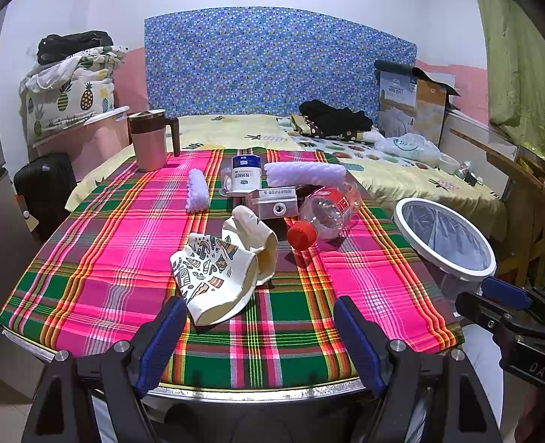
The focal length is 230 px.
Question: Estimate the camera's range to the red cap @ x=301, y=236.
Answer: 238 millimetres

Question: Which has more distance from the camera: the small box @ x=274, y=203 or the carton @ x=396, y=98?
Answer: the carton

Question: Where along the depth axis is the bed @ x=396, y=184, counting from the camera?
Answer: 709 millimetres

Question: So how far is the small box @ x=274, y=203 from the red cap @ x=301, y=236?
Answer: 56 millimetres

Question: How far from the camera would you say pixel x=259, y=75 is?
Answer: 1278 millimetres

